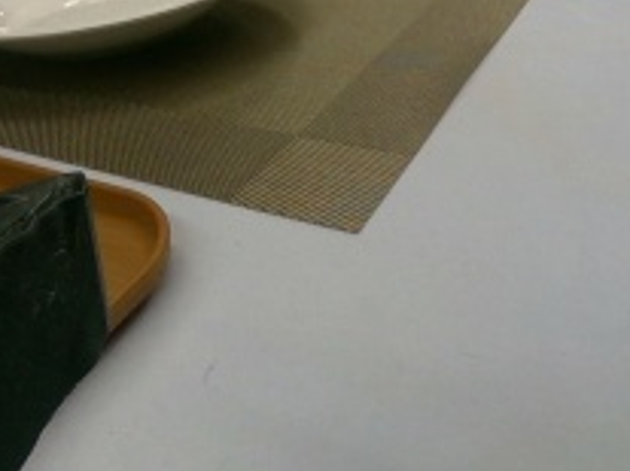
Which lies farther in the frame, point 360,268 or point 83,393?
point 360,268

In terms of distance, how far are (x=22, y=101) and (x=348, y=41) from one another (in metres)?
0.17

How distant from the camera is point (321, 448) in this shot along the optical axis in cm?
16.1

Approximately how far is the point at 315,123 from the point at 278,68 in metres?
0.06

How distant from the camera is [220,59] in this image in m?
0.35

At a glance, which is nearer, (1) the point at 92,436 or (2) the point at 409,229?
(1) the point at 92,436

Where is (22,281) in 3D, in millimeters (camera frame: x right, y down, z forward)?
(-30, 5, 71)

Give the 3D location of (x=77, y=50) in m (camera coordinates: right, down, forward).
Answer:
(-0.112, -0.089, 0.323)

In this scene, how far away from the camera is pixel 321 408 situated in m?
0.17

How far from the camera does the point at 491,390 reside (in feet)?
0.55

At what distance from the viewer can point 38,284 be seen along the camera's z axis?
0.07m

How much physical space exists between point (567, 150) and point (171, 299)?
0.16 m

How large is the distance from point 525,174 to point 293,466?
0.14 meters

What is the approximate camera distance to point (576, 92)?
28.6cm

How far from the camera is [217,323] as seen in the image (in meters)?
0.20

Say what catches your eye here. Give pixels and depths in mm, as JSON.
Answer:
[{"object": "white tabletop", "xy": [591, 299], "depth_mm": 187}]

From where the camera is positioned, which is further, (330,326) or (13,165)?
(13,165)

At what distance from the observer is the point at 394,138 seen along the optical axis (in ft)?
0.89
